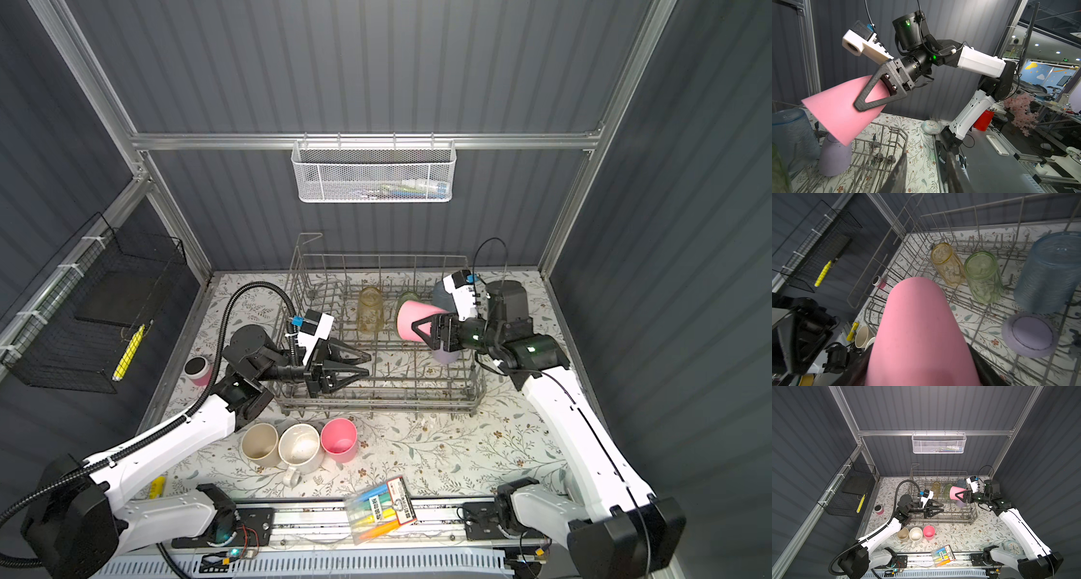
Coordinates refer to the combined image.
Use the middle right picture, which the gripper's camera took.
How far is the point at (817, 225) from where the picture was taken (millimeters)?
523 mm
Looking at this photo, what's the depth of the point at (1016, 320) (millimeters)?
177 mm
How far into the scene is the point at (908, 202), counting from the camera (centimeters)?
61.0 cm
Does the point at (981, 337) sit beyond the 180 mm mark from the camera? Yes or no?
yes
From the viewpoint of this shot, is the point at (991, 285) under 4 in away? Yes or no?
no
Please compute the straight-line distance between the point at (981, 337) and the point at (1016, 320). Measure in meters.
0.163 m
